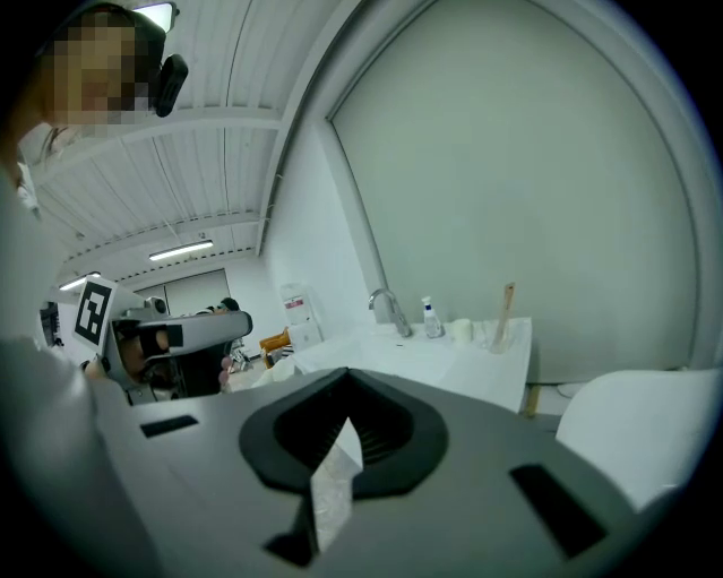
Estimate the distance between the camera and the spot at 264,226. (Unit: feet)
=> 10.1 ft
Find the depth of the spot at 500,247. (Unit: feet)
=> 1.8 ft
Which one is deeper in the image, the spot at 404,302 or the spot at 269,318?
=> the spot at 269,318
distance camera the spot at 278,330
(Unit: feet)
=> 13.5 ft
Measure the straight-line distance from the spot at 269,318 to the spot at 278,330. (Unit: feet)
=> 1.3 ft
What's the distance to the spot at 282,320 from the camera position (feet)?
=> 13.7 ft
Calculate the distance from the spot at 264,226 to the spot at 500,247. (Unit: feet)
=> 12.2 ft
